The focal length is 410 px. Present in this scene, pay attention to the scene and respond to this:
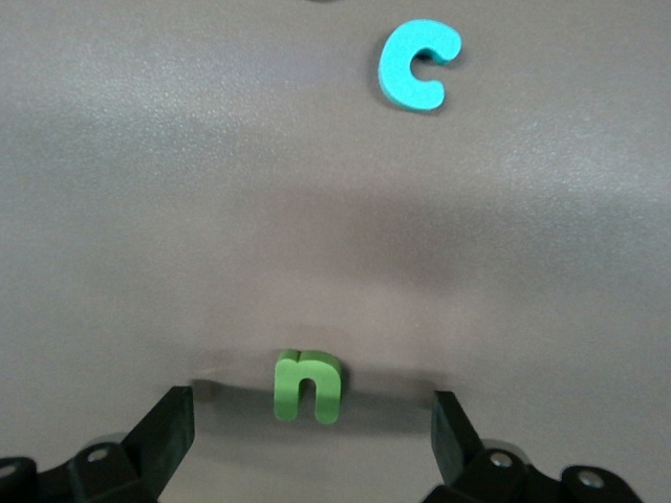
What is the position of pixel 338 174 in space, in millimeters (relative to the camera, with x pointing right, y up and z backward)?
(0, 27, -135)

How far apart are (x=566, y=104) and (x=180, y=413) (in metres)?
0.164

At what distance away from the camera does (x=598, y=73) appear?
0.127m

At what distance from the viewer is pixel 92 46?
128mm

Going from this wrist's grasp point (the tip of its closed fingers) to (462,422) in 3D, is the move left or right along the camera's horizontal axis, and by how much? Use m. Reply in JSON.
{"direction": "right", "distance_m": 0.049}

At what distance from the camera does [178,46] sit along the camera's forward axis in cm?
12.8

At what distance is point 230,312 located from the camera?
145 millimetres

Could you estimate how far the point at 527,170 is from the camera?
0.436 ft

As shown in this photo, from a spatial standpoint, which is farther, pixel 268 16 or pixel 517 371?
pixel 517 371

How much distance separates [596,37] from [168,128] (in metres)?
0.138

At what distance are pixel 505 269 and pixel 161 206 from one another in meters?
0.120

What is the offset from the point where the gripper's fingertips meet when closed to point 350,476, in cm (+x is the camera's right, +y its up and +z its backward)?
(1.5, -2.4, 0.6)

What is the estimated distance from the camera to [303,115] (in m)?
0.131

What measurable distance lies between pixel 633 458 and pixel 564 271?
81mm

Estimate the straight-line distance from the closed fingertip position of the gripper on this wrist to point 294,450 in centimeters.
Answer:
1.7

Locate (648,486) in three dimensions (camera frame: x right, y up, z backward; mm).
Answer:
(119, -89, -156)

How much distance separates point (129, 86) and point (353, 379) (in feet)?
0.413

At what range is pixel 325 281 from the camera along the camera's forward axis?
14.2cm

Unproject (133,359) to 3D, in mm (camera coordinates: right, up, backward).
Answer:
(-76, -39, -150)

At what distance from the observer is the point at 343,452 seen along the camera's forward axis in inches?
6.13

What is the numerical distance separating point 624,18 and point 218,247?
0.483 feet

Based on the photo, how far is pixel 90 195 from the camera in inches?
5.43

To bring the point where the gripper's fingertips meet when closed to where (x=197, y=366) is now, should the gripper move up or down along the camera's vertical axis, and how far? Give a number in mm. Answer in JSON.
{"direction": "up", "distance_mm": 21}

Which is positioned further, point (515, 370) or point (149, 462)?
point (515, 370)
